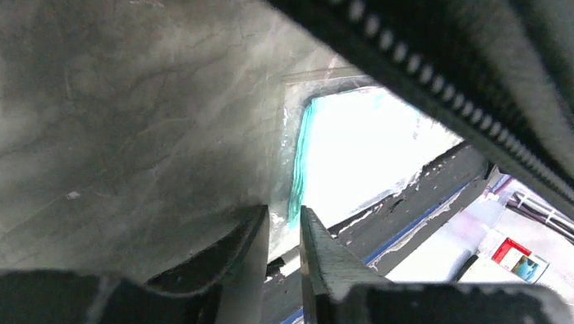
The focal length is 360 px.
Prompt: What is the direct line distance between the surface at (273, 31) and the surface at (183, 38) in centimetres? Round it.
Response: about 3 centimeters

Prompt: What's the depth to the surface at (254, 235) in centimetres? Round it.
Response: about 11 centimeters

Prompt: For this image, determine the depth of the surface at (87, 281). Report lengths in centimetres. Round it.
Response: about 3 centimeters

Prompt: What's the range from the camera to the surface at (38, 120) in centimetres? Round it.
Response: about 8 centimeters

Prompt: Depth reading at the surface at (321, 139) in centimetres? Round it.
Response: about 15 centimeters

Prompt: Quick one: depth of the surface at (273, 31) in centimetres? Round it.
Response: about 11 centimeters

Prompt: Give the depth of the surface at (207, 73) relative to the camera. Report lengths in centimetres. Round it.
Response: about 10 centimeters

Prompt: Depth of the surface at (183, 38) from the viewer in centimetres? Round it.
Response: about 9 centimeters

